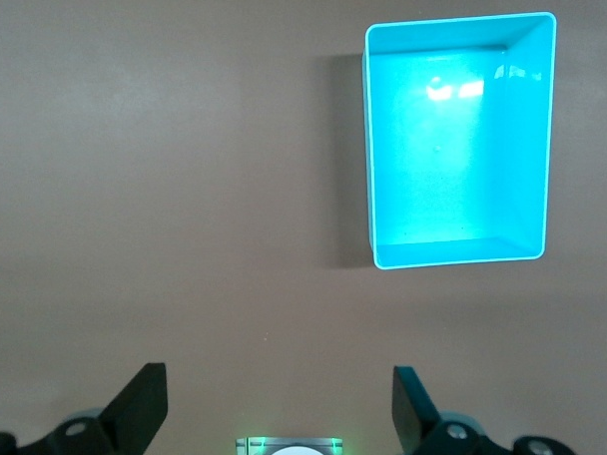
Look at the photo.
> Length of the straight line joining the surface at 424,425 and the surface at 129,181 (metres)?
They're about 0.615 meters apart.
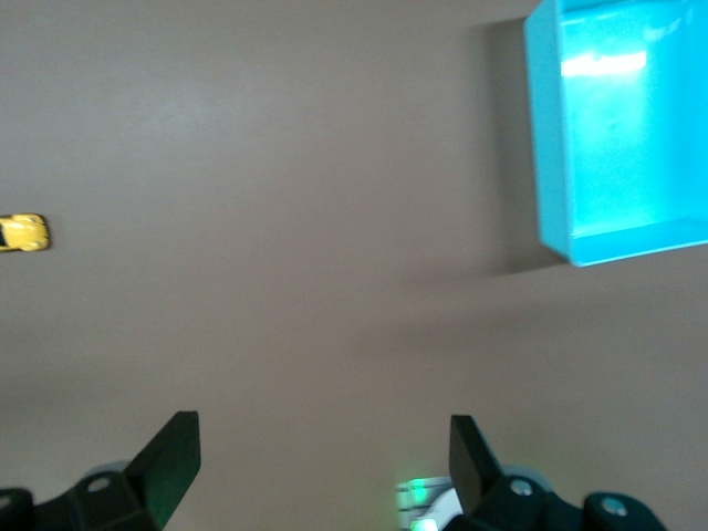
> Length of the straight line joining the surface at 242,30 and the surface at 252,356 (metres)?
They're about 0.436 meters apart.
